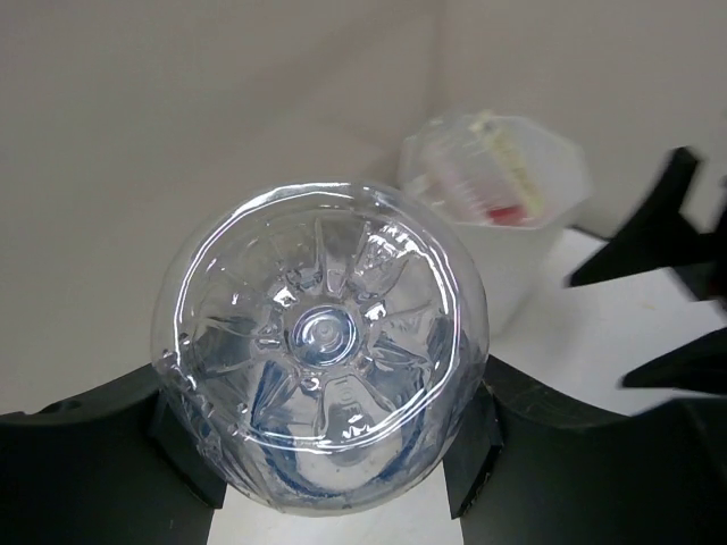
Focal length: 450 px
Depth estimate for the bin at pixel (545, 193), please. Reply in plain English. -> The camera sees the bin at pixel (545, 193) at a depth of 0.581 m.
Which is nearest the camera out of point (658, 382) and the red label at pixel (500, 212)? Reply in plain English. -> Of point (658, 382) and the red label at pixel (500, 212), the camera is closer to point (658, 382).
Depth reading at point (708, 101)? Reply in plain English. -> The camera sees point (708, 101) at a depth of 0.624 m.
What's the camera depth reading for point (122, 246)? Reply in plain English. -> The depth of point (122, 246) is 0.473 m.
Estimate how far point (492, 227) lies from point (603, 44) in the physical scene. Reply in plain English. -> Taking depth into account, point (603, 44) and point (492, 227) are 0.411 m apart.
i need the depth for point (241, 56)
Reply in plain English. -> From the lens, point (241, 56) is about 0.489 m away.
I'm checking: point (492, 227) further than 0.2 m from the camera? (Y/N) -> Y.
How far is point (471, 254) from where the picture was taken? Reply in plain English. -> Point (471, 254) is at a depth of 0.510 m.
